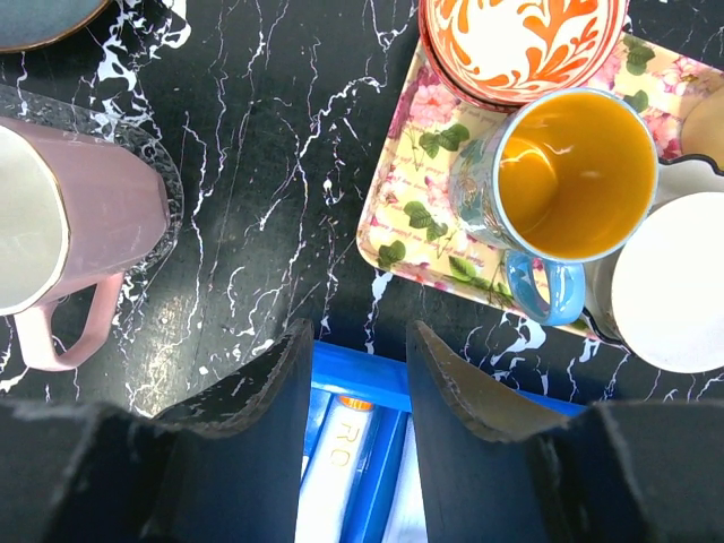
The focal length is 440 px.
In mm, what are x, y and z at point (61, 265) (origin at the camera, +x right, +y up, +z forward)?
(-127, 5, 183)

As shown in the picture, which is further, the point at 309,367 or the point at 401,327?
the point at 401,327

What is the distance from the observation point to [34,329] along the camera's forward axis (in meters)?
0.202

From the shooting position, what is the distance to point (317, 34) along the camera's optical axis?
31.7 centimetres

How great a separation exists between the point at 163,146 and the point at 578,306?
0.981ft

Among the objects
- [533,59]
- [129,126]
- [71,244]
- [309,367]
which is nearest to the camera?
[309,367]

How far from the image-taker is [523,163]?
1.050 ft

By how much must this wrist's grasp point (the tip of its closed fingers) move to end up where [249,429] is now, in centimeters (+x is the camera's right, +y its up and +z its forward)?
(-1.6, -0.3, -8.3)

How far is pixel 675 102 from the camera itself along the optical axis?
33.1 cm

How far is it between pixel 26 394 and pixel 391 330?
11.40 inches

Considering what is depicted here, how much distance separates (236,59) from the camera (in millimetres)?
317

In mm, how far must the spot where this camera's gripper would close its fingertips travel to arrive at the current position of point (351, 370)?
145

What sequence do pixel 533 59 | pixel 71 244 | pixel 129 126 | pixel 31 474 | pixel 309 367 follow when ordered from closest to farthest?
pixel 31 474 < pixel 309 367 < pixel 71 244 < pixel 533 59 < pixel 129 126

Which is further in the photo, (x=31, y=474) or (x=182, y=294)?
(x=182, y=294)

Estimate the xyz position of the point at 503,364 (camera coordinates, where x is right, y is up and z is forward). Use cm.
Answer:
(11.1, -7.1, 35.7)

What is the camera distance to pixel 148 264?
33.3 centimetres

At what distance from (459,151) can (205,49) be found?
0.649 ft

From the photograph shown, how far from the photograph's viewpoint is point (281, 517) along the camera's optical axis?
8.9 cm

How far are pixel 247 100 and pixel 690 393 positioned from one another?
16.80 inches

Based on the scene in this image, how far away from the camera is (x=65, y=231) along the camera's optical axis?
7.07 inches

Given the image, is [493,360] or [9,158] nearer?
[9,158]

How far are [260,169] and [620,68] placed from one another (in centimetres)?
27.7

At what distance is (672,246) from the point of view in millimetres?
270

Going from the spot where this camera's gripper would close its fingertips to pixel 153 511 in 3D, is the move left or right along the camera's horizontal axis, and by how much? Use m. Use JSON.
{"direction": "left", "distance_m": 0.019}

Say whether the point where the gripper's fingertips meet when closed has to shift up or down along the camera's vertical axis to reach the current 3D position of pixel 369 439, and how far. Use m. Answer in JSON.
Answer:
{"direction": "down", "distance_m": 0.103}

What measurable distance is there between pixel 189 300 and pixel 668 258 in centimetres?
33.1

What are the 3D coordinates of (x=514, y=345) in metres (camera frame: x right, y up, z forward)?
(0.118, -0.056, 0.355)
